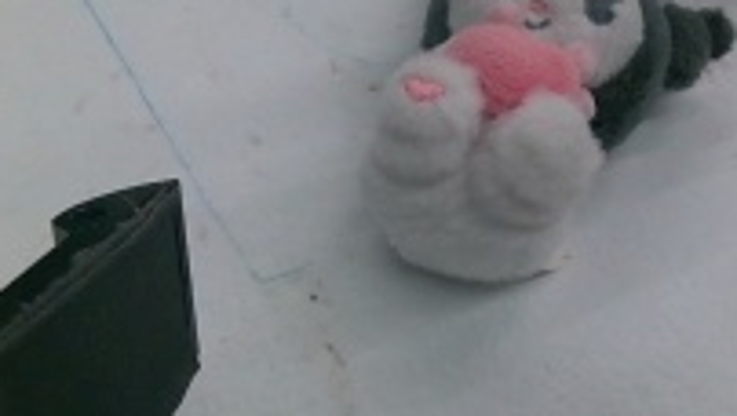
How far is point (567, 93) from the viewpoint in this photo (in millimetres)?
165

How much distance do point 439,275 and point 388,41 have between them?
0.300 ft

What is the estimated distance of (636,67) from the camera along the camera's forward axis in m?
0.190

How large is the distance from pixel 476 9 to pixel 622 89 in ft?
0.135

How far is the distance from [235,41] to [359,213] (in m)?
0.076

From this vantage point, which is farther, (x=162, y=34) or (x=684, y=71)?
(x=162, y=34)

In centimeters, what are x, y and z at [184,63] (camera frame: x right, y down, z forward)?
(-5.3, -4.2, 23.8)

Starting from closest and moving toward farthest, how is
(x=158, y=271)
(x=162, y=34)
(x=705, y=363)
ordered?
(x=158, y=271)
(x=705, y=363)
(x=162, y=34)

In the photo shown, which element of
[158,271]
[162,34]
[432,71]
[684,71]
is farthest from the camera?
[162,34]

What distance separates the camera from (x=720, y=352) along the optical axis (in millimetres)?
186

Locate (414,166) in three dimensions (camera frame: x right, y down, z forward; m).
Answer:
(0.010, -0.009, 0.160)

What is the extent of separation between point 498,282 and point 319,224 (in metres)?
0.047

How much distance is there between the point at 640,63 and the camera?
191 millimetres

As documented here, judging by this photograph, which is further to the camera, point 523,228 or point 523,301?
point 523,301

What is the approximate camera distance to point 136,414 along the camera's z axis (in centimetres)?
8.4

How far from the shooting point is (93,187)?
205 millimetres

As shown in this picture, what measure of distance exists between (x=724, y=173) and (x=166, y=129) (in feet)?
0.529

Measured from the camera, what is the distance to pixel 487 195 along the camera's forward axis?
0.159 m

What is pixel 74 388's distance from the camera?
0.073m

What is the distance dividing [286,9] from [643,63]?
0.395 ft

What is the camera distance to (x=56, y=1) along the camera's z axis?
0.251 m

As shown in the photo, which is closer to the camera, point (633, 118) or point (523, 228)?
point (523, 228)

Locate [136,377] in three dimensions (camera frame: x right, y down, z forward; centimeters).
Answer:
(-2.3, 1.7, 8.4)
